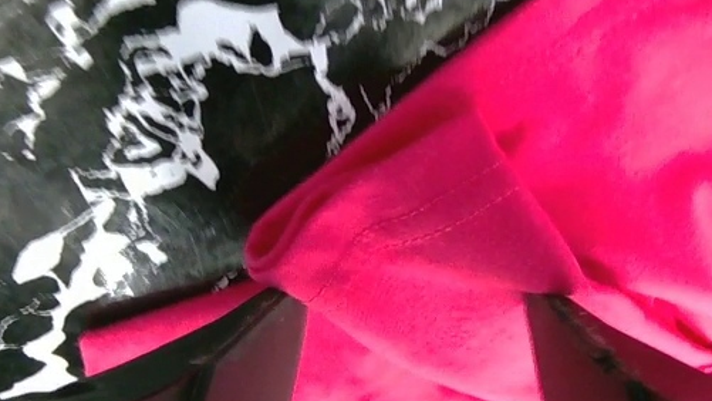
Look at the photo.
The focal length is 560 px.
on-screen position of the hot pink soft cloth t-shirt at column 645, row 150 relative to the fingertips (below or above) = above
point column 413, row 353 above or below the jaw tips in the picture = below
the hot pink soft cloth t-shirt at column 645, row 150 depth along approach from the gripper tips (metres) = 0.03
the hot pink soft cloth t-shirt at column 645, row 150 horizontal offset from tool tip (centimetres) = 6 right
